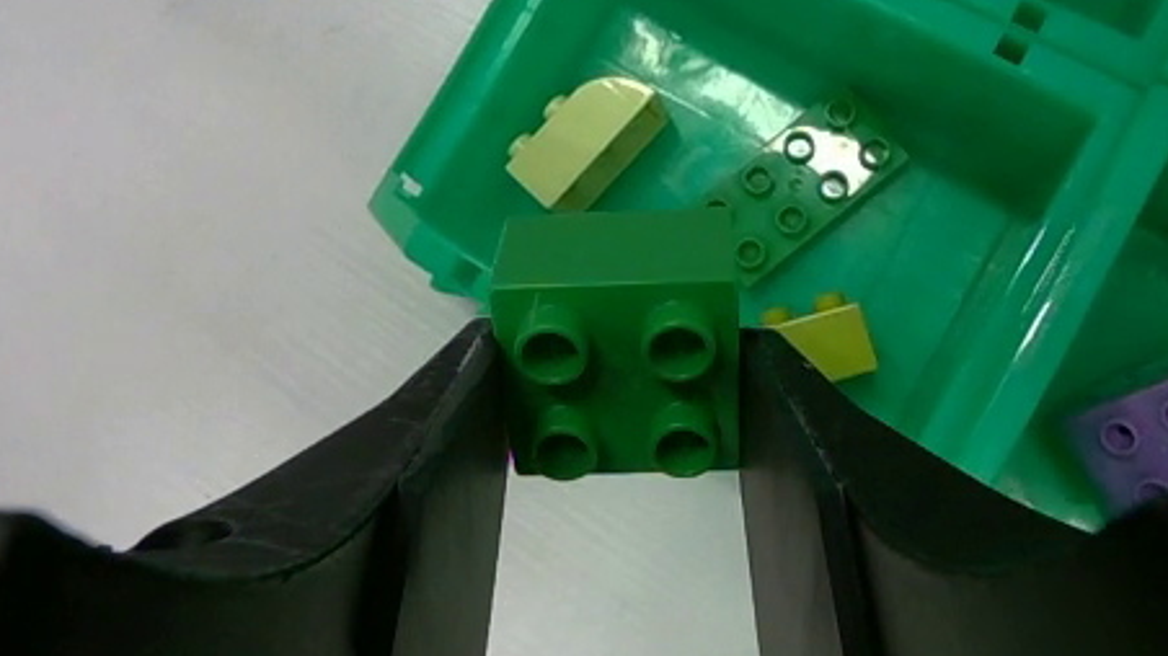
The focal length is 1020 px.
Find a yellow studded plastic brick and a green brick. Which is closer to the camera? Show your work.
Yellow studded plastic brick: at (593, 133), depth ≈ 30.2 cm
Green brick: at (616, 306), depth ≈ 12.9 cm
Comparison: 12.9 < 30.2
Answer: green brick
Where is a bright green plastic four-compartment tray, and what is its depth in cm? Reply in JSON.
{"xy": [1115, 171], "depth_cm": 22.6}
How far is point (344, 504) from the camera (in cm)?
8.3
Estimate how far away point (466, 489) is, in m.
0.108
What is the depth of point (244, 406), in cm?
34.5
